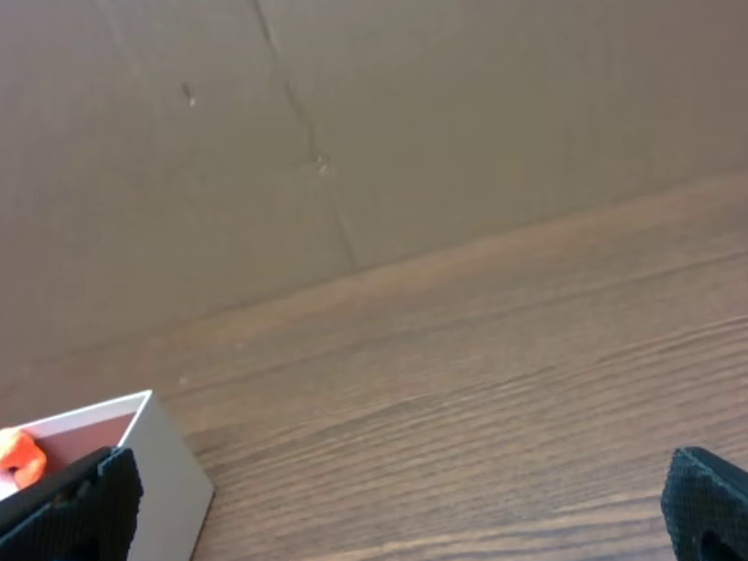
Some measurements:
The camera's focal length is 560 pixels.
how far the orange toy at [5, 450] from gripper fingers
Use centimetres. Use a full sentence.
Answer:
The distance from the fingertips to the orange toy at [5, 450] is 34.9 cm.
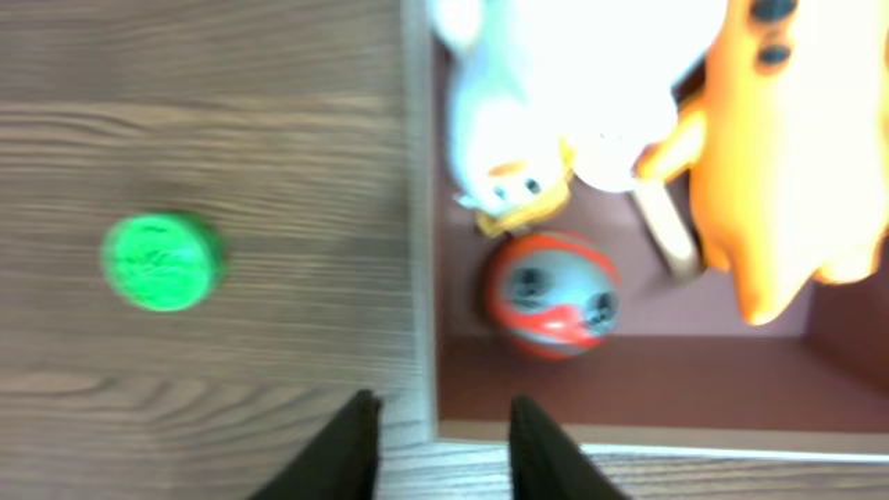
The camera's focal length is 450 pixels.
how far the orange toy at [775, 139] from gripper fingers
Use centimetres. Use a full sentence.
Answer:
The distance from the fingertips to the orange toy at [775, 139] is 15.4 cm.
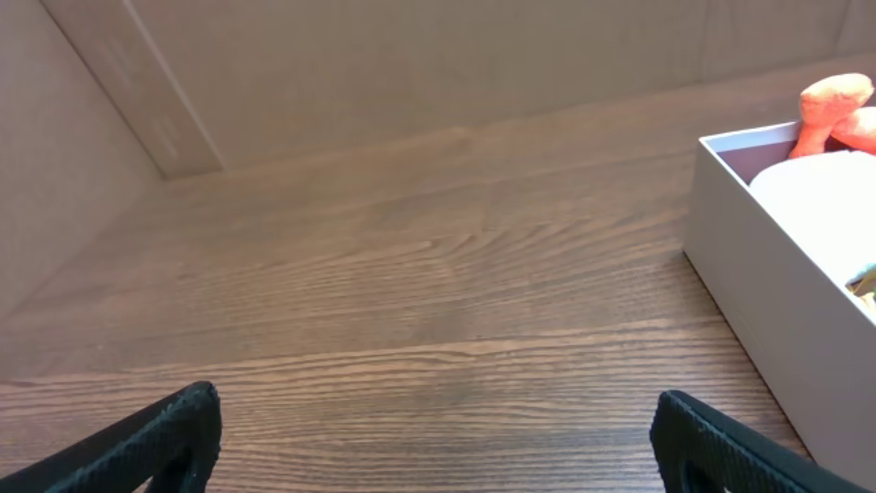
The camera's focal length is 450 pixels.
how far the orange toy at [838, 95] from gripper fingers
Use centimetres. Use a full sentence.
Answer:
The distance from the fingertips to the orange toy at [838, 95] is 28.2 cm.
